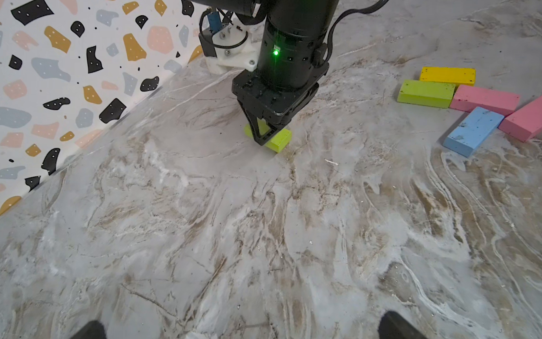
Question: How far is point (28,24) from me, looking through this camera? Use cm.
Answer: I'd estimate 35.8 centimeters.

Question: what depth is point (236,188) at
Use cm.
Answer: 35.7 centimeters.

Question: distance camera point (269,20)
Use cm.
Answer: Looks like 23.3 centimeters.

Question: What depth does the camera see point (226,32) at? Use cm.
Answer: Roughly 29.1 centimeters.

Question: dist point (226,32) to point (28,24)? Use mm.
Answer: Straight line: 330 millimeters.

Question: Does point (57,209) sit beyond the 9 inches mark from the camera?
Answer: Yes

